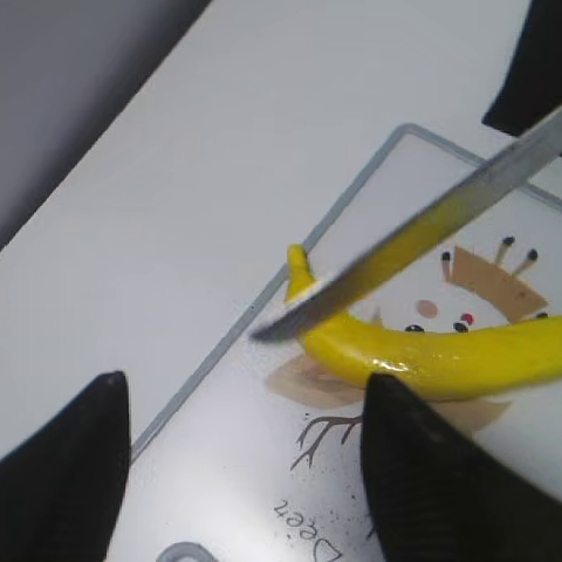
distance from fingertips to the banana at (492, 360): 23.1 centimeters
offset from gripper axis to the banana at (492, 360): right: 13.4 centimeters; down: 8.3 centimeters
